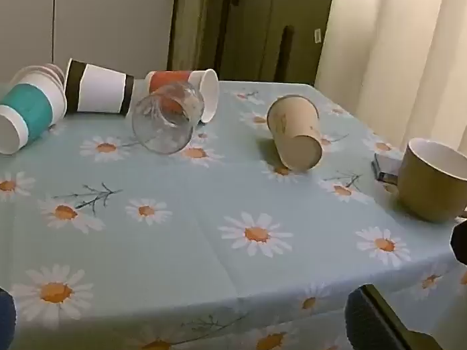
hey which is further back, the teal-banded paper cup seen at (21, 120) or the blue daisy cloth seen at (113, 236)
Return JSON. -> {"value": "teal-banded paper cup"}
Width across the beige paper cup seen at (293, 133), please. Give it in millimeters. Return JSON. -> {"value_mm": 57}
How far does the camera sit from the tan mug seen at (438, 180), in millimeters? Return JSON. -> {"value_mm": 378}
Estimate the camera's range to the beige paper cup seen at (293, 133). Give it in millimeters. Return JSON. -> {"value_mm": 461}
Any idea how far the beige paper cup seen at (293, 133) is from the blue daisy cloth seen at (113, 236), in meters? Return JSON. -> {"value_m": 0.240}
